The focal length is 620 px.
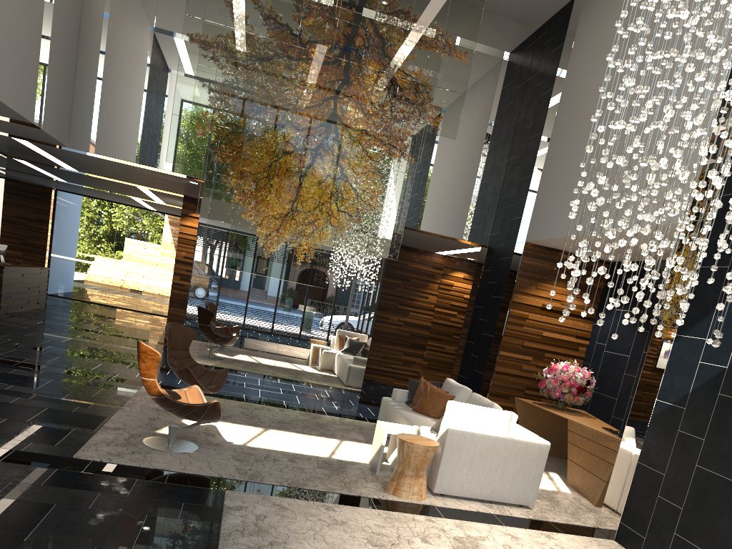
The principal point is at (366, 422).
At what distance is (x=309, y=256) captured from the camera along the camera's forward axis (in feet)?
27.2

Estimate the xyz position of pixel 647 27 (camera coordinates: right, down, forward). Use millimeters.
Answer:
(1568, -2202, 3435)

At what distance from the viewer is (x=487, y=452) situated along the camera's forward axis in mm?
5677

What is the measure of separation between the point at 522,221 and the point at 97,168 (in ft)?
22.2

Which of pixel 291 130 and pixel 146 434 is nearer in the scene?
pixel 146 434

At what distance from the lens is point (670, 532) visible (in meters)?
4.83

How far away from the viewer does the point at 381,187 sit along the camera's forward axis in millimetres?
8247

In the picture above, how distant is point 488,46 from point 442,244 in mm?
2946

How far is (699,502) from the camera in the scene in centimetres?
459

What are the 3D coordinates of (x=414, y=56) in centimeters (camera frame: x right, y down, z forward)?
(62, -471, 794)

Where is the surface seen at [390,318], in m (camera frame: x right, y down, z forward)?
(0.50, -2.12, 12.56)

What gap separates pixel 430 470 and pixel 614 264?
4627 mm

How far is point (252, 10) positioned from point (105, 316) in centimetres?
901

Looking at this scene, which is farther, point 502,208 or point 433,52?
point 502,208

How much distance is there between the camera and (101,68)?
26.8 ft

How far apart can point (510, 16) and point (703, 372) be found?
6.81 m

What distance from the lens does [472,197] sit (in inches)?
370

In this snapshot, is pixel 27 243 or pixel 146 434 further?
pixel 27 243

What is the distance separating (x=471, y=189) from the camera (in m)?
9.37

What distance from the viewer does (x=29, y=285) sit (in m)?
12.9

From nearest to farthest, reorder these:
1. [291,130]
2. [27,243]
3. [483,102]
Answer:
1. [291,130]
2. [483,102]
3. [27,243]

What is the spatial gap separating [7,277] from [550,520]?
36.0 feet

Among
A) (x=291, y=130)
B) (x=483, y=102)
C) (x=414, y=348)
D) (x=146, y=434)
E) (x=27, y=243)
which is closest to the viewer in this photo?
(x=146, y=434)
